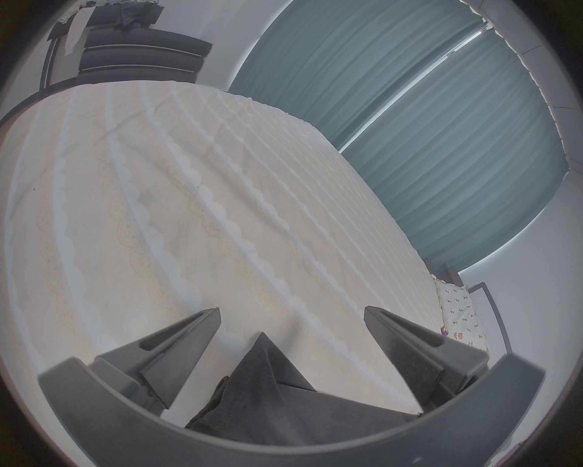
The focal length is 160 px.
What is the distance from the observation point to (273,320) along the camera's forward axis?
0.473 feet

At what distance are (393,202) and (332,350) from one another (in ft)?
4.89

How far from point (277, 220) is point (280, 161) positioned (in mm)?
184

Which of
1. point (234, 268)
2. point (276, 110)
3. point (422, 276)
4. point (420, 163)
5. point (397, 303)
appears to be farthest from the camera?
point (420, 163)

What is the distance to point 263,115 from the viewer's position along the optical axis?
0.47 metres

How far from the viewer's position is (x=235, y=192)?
203mm

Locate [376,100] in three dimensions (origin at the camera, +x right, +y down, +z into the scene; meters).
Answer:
(0.697, -1.090, 0.950)

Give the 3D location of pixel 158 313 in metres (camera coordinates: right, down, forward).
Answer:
(-0.098, 0.059, 0.087)

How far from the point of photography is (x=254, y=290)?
150 mm

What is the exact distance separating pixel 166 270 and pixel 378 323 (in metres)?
0.16

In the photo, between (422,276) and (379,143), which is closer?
(422,276)

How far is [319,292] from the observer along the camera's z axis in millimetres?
203

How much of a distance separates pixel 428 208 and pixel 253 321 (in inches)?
65.40

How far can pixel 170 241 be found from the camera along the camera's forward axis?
12.0 centimetres

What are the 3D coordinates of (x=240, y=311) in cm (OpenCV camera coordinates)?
(-4.6, 7.1, 13.0)

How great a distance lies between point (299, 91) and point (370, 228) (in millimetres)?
1490

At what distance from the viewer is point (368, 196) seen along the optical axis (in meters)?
0.78

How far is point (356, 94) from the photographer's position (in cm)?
99.1

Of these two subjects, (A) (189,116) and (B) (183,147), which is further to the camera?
(A) (189,116)

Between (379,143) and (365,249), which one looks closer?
(365,249)

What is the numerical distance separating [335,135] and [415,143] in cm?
69.6

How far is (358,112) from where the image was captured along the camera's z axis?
1062mm

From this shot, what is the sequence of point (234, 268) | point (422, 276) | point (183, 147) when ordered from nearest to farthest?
point (234, 268) → point (183, 147) → point (422, 276)
